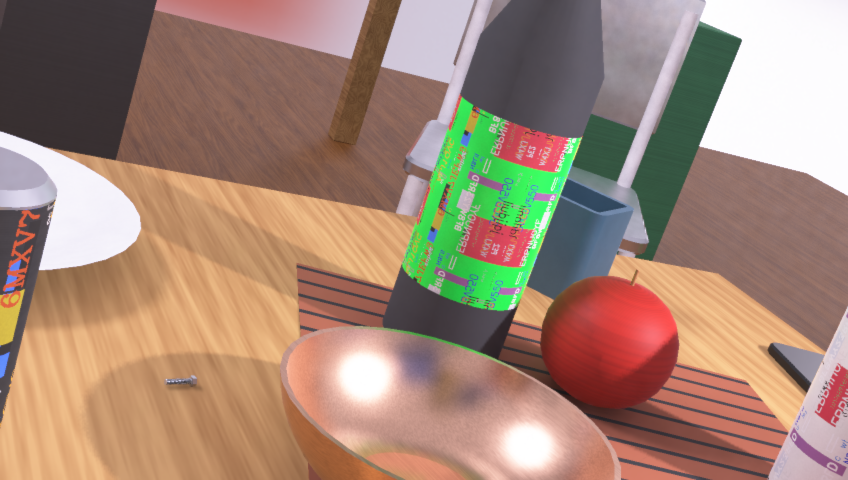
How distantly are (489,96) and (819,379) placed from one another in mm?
242

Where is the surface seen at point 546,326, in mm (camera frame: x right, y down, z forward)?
(73, 52, 710)

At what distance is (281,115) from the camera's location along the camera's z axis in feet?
13.034

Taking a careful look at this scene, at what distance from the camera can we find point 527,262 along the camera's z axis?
70.1 centimetres

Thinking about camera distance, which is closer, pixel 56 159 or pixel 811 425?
pixel 811 425

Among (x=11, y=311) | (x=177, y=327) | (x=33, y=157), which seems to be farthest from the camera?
(x=33, y=157)

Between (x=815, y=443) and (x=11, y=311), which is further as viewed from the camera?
(x=815, y=443)

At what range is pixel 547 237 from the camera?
0.887 m

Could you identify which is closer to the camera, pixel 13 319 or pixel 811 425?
pixel 13 319

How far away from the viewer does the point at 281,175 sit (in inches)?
130.73

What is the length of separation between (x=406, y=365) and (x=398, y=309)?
0.114m

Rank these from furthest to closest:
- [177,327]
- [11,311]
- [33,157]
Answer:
[33,157], [177,327], [11,311]

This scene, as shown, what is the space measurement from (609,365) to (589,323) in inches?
1.04

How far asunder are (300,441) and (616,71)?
190.8 cm

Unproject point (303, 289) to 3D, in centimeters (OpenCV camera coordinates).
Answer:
(-7.5, 3.1, 74.4)

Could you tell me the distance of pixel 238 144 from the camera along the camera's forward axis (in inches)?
136.76

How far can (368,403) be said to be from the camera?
0.586 metres

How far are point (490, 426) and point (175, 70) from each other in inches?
144.14

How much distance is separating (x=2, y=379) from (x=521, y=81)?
0.348 meters

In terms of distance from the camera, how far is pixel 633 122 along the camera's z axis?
2333 millimetres

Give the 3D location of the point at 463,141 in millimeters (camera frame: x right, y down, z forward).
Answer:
(23, -56, 678)

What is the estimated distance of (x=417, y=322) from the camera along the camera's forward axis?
0.703 m

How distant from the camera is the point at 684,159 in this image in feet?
11.648
